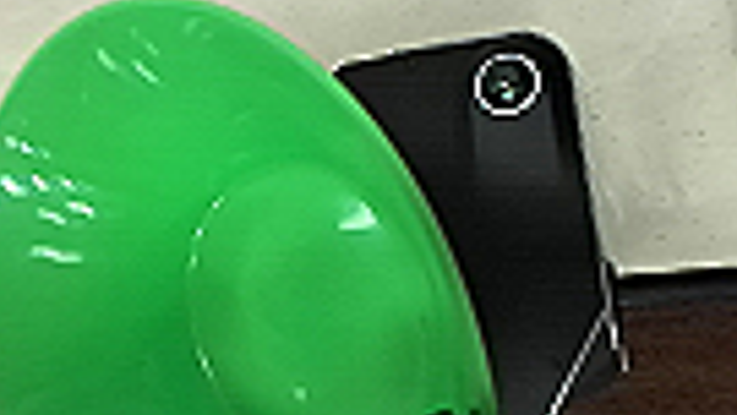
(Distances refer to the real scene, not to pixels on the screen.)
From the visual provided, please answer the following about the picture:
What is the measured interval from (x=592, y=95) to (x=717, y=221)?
234 millimetres

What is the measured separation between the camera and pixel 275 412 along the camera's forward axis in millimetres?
177

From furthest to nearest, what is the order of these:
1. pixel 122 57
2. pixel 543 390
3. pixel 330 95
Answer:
pixel 543 390
pixel 122 57
pixel 330 95

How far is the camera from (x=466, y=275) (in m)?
0.41

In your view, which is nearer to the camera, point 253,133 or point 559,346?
point 253,133

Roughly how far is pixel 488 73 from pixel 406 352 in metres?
0.33

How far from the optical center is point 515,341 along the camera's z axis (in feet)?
1.28

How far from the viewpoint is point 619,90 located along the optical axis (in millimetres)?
674

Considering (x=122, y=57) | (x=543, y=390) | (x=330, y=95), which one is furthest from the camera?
(x=543, y=390)

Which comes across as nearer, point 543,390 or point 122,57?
point 122,57

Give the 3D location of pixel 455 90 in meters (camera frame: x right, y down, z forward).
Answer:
(0.079, -0.105, 0.443)

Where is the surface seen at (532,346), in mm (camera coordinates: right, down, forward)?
(130, 111, 385)

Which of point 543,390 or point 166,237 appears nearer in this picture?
point 166,237

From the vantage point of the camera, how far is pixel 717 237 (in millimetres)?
641

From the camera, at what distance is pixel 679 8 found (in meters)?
0.66

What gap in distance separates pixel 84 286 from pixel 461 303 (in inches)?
5.46

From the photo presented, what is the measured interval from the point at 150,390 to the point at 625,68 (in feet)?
2.31

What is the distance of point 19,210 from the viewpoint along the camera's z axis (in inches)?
7.05

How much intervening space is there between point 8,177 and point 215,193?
70mm

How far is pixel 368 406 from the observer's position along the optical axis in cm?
16.4

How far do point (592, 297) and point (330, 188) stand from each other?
291 millimetres

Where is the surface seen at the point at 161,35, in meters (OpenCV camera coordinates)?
(-0.067, -0.056, 0.163)

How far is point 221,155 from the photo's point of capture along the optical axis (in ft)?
0.60
